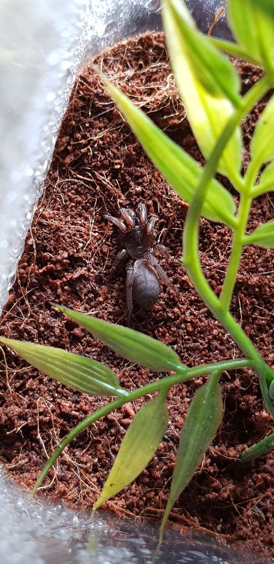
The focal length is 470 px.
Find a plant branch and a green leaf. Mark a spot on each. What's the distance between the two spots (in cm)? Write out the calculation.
Plant branch: at (134, 395), depth ≈ 11.6 cm
Green leaf: at (195, 438), depth ≈ 11.7 cm
Difference in the image plane ≈ 1.9 cm
Depth difference = 11.7 - 11.6 = 0.1 cm
Distance = √(difference in the image plane² + depth difference²) = √(1.9² + 0.1²) = 1.9 cm
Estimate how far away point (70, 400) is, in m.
0.165
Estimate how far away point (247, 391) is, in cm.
16.4
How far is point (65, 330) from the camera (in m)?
0.173
